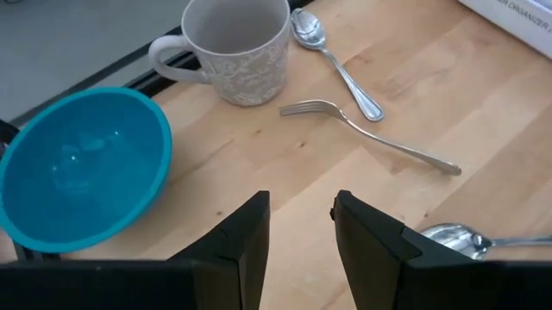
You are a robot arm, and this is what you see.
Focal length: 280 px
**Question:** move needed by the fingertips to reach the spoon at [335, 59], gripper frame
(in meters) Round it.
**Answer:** right: 0.06, up: 0.05, forward: 0.26

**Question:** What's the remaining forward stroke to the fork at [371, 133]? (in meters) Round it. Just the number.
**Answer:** 0.19

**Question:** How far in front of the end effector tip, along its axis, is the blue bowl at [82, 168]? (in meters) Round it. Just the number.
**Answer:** 0.17

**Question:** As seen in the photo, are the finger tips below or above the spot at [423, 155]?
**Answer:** below

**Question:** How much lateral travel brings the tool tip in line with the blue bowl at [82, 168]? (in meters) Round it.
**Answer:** left: 0.21

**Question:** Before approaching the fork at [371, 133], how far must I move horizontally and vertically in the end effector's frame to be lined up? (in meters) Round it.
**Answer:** right: 0.09, down: 0.02

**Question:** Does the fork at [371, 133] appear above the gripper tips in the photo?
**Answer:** yes

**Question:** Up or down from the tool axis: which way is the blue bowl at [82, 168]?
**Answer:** down

